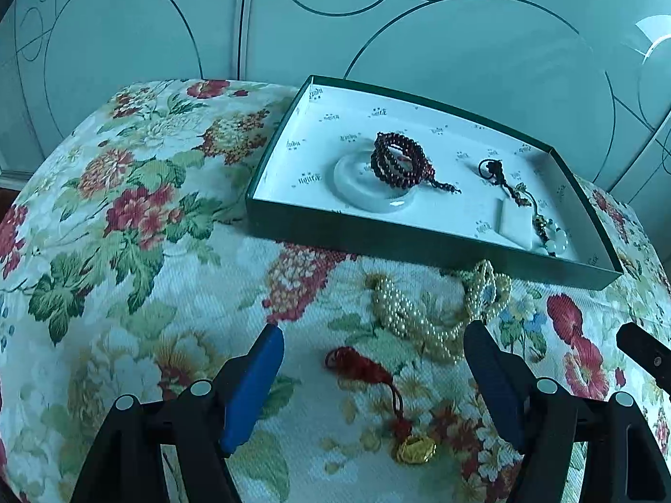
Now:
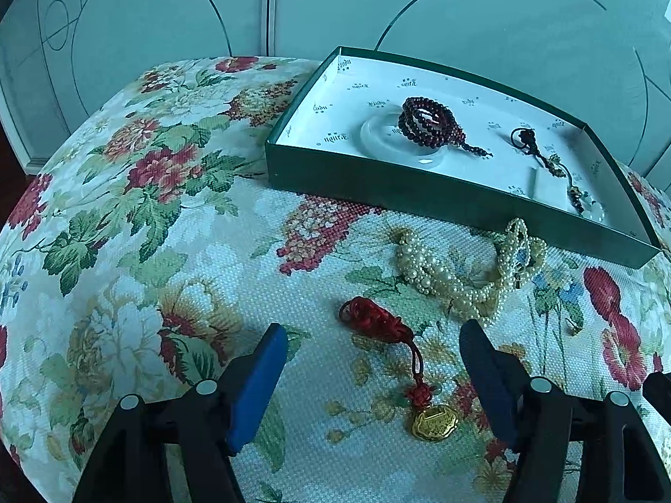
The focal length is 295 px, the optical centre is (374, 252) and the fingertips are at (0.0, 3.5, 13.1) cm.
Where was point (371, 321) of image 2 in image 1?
[354, 365]
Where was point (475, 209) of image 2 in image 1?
[444, 251]
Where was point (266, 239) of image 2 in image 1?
[250, 290]
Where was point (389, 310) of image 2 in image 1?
[369, 354]
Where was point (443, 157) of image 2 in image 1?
[414, 197]
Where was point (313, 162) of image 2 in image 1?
[292, 216]
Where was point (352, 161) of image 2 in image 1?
[330, 216]
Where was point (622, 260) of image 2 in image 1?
[585, 285]
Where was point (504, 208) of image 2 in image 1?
[471, 252]
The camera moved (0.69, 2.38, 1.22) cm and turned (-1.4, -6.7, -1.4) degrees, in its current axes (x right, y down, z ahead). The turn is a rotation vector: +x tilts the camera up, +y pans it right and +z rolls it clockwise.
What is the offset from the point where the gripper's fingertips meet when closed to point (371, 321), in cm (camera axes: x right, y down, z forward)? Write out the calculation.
Same point in image 1: (354, 365)
Lens distortion: too large to triangulate
Depth by eye ≈ 12.9 cm
Right of the camera = (x − centre x) × depth ÷ focal length = (371 − 374) × 12.9 ÷ 295 = -0.1 cm
Down from the camera = (y − centre y) × depth ÷ focal length = (321 − 252) × 12.9 ÷ 295 = 3.0 cm
Offset = (right, down, depth) − fingertips = (-0.1, 3.0, 12.9) − (0.0, 3.5, 13.1) = (-0.1, -0.5, -0.2) cm
Between the fingers? yes
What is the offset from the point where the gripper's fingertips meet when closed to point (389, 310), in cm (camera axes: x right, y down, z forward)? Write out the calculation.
Same point in image 1: (369, 354)
Lens distortion: too large to triangulate
Depth by eye ≈ 14.4 cm
Right of the camera = (x − centre x) × depth ÷ focal length = (389 − 374) × 14.4 ÷ 295 = 0.7 cm
Down from the camera = (y − centre y) × depth ÷ focal length = (310 − 252) × 14.4 ÷ 295 = 2.8 cm
Offset = (right, down, depth) − fingertips = (0.7, 2.8, 14.4) − (0.0, 3.5, 13.1) = (0.7, -0.7, 1.3) cm
Between the fingers? maybe
